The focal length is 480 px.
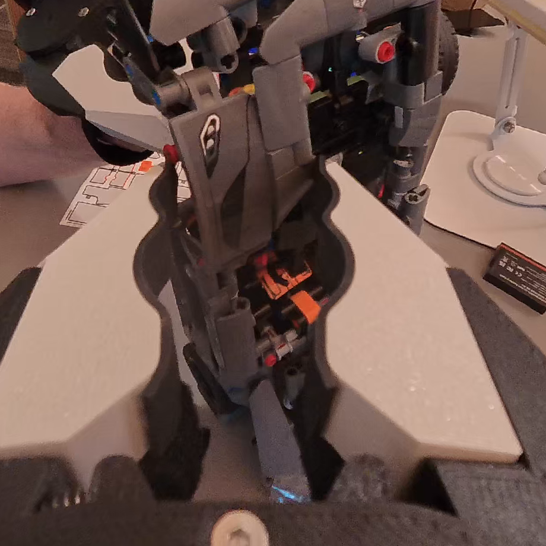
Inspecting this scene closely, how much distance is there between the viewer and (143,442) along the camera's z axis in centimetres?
7.5

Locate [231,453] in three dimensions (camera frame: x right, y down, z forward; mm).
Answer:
(-27, 106, 305)

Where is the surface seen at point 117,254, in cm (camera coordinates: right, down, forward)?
(-3.1, -0.4, 9.3)

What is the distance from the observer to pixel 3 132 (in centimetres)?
37.2

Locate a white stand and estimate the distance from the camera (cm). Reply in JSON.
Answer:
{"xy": [514, 172], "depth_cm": 50.3}

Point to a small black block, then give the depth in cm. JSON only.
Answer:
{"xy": [523, 276], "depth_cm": 41.0}

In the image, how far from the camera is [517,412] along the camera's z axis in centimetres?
7.2

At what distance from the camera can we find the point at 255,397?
219mm

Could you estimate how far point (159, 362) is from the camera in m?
0.075

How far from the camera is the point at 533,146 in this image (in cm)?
54.2

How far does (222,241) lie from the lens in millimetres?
145

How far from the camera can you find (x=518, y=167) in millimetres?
512
